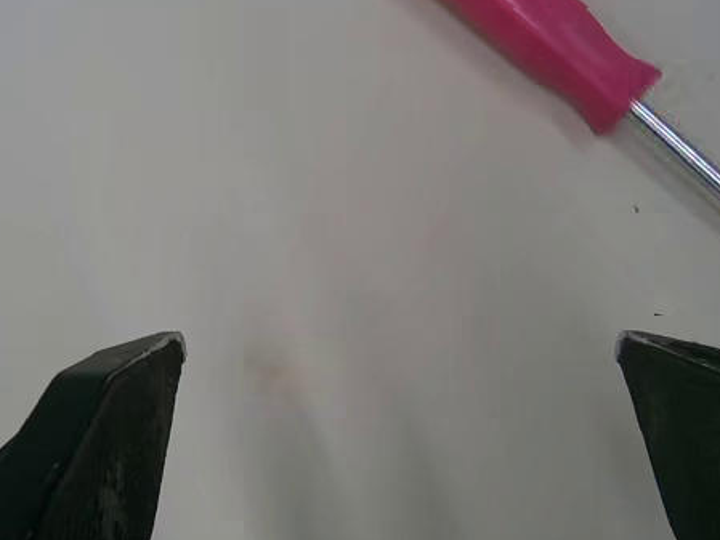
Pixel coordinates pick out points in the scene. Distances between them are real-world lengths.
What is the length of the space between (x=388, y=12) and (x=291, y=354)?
112mm

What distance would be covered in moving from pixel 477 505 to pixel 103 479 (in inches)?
4.45

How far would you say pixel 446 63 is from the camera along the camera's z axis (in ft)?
0.642

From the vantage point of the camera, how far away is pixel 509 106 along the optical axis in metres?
0.191

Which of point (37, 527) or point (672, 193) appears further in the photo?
point (672, 193)

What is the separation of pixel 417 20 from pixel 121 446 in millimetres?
169

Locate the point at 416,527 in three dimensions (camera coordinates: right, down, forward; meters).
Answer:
(0.014, 0.065, 0.158)

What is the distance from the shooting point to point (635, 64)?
0.172 metres

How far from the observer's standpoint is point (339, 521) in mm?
159

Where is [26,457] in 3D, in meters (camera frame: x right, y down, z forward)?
(-0.033, 0.018, 0.060)

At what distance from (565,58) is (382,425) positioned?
11.1 cm

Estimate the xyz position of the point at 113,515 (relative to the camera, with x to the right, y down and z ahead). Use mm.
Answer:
(-27, 27, 68)

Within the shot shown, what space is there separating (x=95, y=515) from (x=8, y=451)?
0.011 metres

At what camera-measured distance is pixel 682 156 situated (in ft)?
0.576

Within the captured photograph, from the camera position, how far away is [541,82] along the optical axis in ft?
0.619

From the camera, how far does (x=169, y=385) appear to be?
9.4 cm

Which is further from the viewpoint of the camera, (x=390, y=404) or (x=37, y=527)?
(x=390, y=404)

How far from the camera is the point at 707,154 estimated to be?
7.13 inches

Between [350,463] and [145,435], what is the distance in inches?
3.59

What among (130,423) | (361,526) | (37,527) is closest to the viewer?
(37,527)

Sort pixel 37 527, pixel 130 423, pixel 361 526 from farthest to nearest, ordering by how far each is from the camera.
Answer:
pixel 361 526 > pixel 130 423 > pixel 37 527

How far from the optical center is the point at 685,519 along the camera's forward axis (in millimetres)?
81
